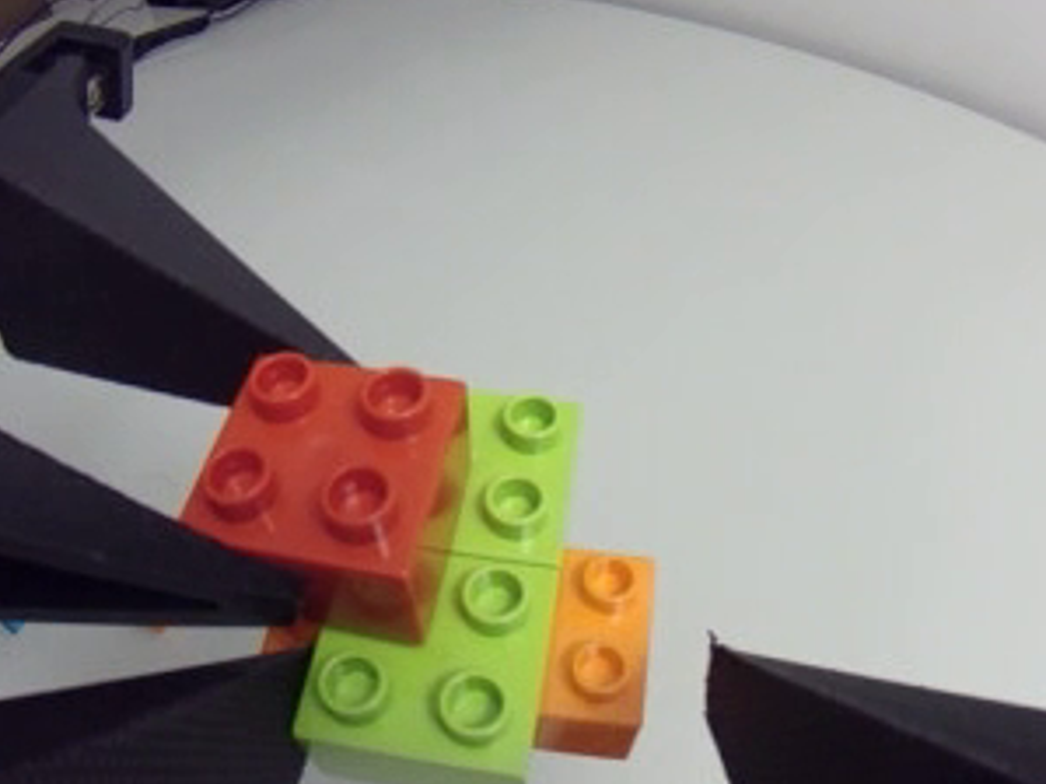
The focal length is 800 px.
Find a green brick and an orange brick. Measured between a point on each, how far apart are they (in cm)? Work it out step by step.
Green brick: at (421, 712), depth ≈ 9.7 cm
Orange brick: at (599, 635), depth ≈ 11.7 cm
Offset across the image ≈ 2.5 cm
Depth offset = 11.7 - 9.7 = 2.0 cm
Total distance = √(offset across the image² + depth offset²) = √(2.5² + 2.0²) = 3.2 cm
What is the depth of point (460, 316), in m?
0.395
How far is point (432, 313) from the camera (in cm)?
39.9
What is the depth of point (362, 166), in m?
0.506
